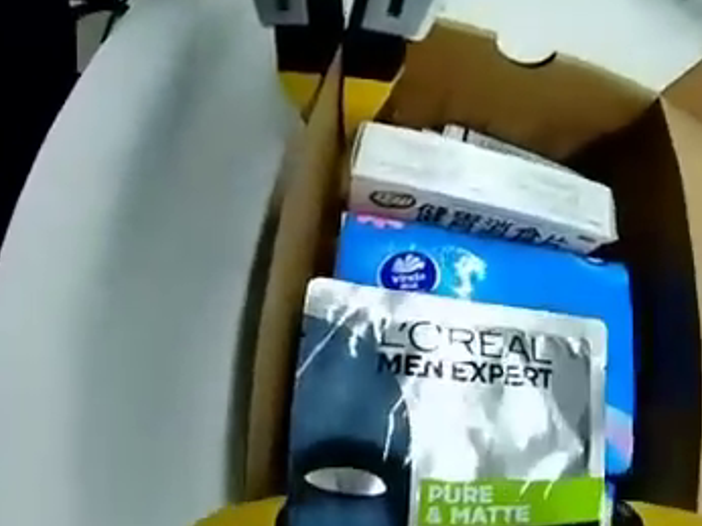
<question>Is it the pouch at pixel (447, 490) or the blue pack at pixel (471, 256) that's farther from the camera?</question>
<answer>the blue pack</answer>
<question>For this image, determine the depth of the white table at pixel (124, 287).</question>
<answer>0.208 metres</answer>
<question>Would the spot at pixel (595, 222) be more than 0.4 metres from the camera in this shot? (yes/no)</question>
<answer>no</answer>
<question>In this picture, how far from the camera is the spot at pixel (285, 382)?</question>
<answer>0.140 metres</answer>
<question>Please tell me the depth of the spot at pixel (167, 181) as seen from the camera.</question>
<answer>0.229 metres</answer>
